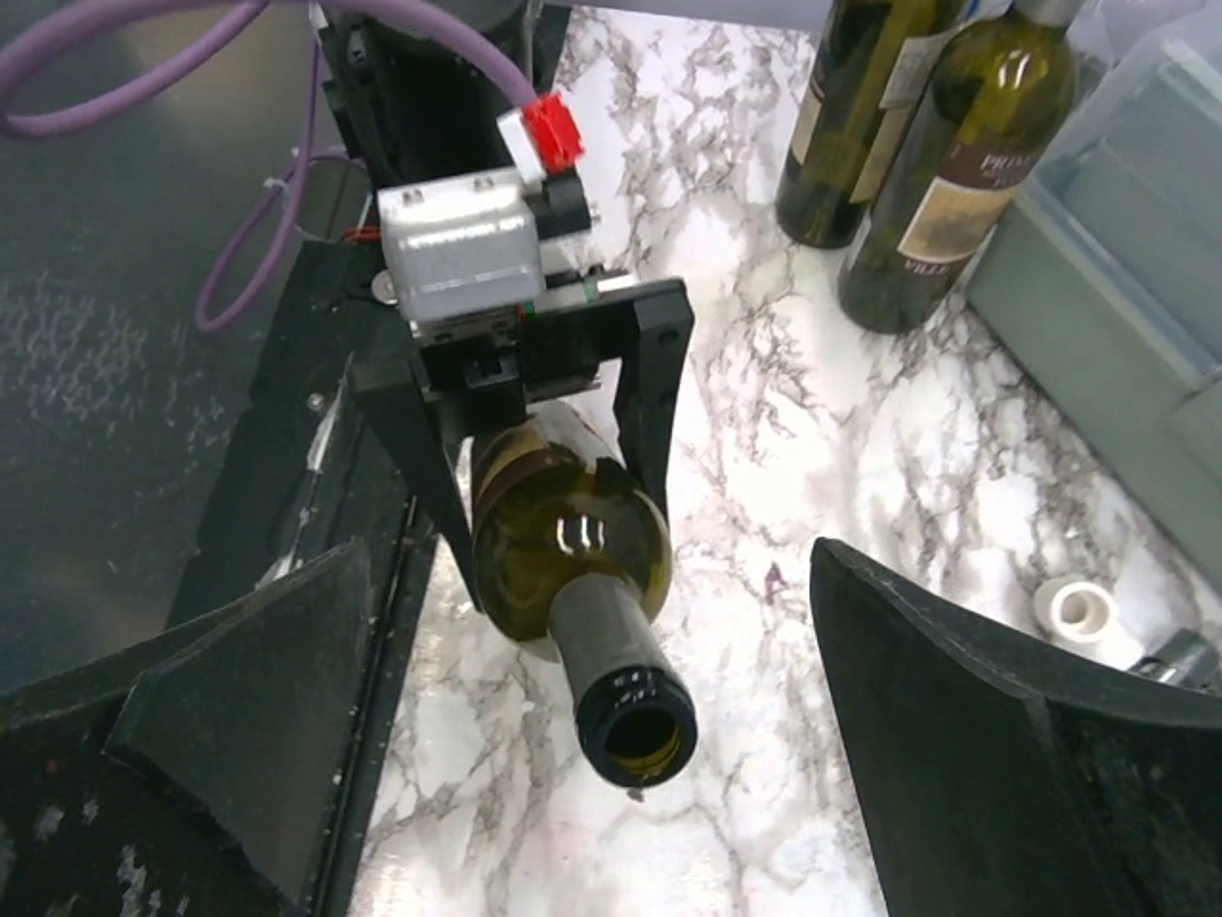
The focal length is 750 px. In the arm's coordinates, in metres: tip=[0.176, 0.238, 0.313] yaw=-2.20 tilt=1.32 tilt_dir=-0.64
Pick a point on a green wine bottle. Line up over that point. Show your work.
Green wine bottle: pixel (1003, 81)
Going straight down, the gripper lands at: (586, 628)
Gap right in the picture ≈ 0.201 m
Gap up in the picture ≈ 0.278 m
Picture right, in the arm's axes = (cos(yaw), sin(yaw)) = (cos(-2.20), sin(-2.20)) = (-0.589, -0.808)
Picture up, in the arm's axes = (-sin(yaw), cos(yaw)) = (0.808, -0.589)
Move = gap right * picture right + gap up * picture up = 0.201 * (-0.589, -0.808) + 0.278 * (0.808, -0.589) = (0.106, -0.326) m
Target = tip + move = (0.176, 0.238) + (0.106, -0.326) = (0.282, -0.088) m
Distance to move = sqrt(0.106^2 + (-0.326)^2) = 0.343 m
Lined up already (within 0.02 m)? 0.343 >= 0.02, so no
